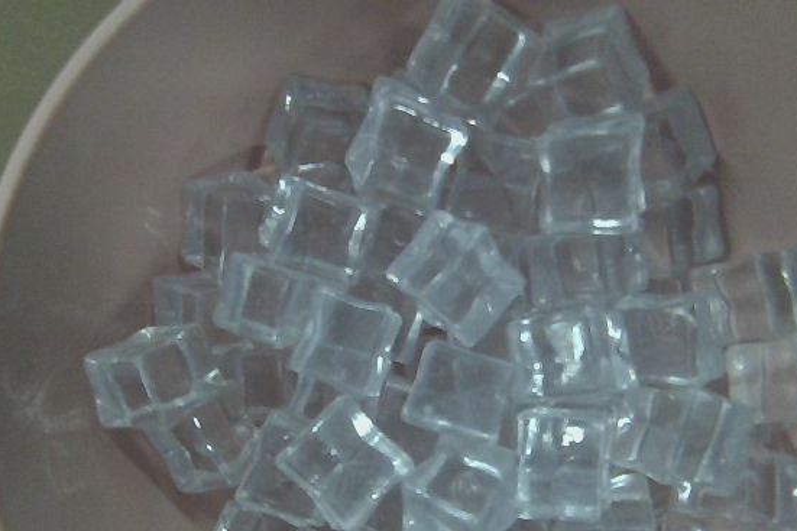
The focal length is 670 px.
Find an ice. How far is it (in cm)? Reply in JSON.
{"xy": [453, 268], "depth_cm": 16.5}
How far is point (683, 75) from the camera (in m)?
0.161
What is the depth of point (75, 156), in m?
0.139
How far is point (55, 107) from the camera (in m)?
0.130
